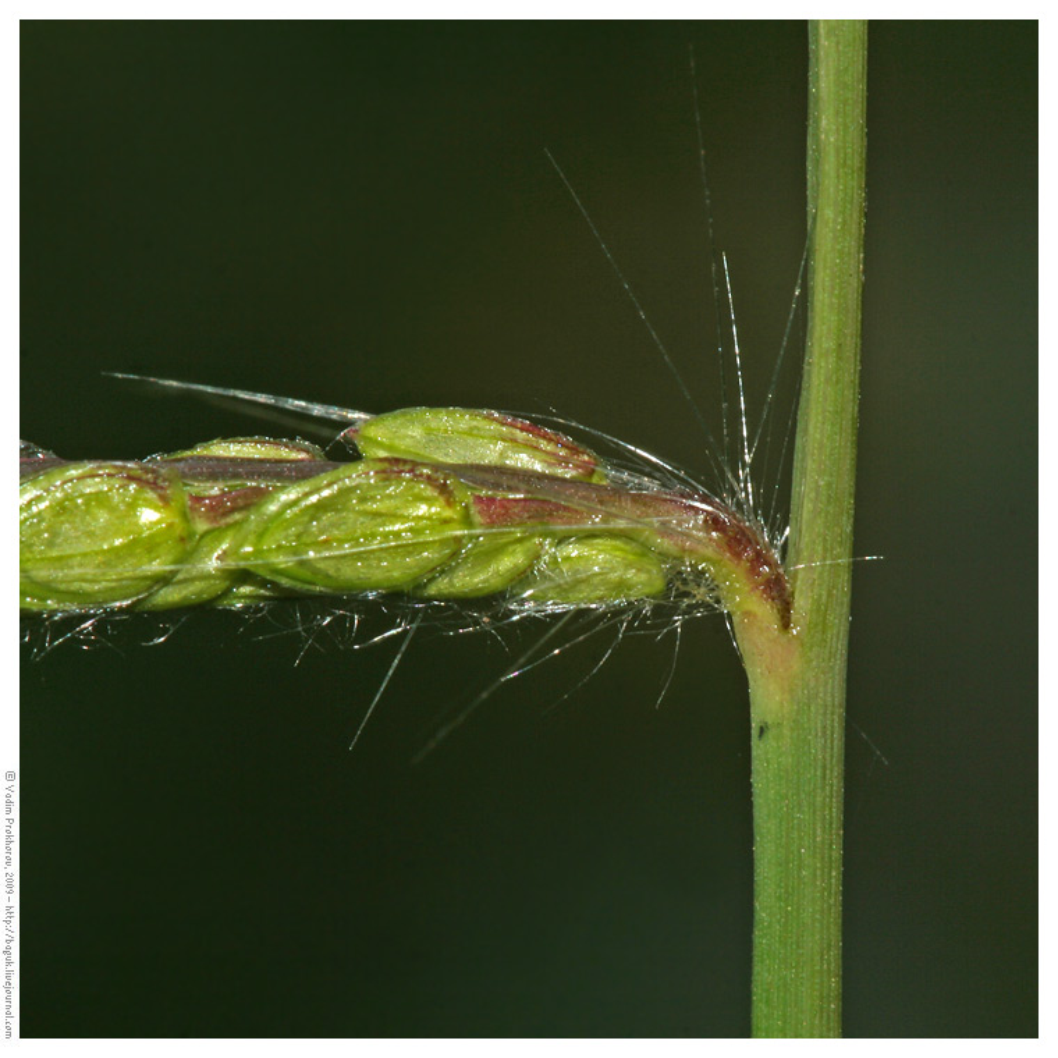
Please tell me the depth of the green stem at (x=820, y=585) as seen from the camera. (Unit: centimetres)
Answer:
2.4 centimetres
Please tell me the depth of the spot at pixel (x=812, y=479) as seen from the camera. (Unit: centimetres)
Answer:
2.4 centimetres
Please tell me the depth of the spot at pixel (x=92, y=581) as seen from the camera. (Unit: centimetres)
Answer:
2.3 centimetres
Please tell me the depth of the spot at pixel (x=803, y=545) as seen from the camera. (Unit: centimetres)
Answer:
2.4 centimetres
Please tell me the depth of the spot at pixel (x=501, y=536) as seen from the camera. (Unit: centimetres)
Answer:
2.4 centimetres
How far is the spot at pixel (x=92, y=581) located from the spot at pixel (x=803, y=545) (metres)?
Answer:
0.009 metres
